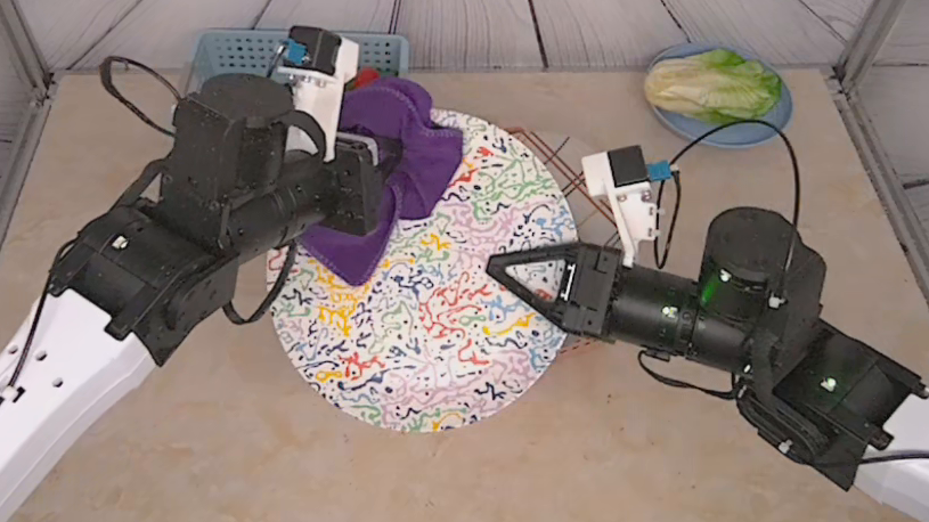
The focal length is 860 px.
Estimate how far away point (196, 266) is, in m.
0.49
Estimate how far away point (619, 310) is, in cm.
60.9
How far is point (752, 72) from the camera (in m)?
1.16
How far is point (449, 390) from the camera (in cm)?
65.7
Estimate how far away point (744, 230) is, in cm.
54.9
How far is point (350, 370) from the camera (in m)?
0.68
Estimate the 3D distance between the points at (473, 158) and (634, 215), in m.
0.13
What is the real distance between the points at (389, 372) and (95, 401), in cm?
26.1
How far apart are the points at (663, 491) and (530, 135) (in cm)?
41.4
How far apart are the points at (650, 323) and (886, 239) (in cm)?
63.2
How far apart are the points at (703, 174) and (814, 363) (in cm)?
59.8
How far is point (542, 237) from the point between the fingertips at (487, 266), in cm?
4.8
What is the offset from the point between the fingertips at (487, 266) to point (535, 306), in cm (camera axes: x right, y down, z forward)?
3.2, 2.4, -3.5
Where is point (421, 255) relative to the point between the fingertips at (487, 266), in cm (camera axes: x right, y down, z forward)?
-5.1, -0.5, 1.9
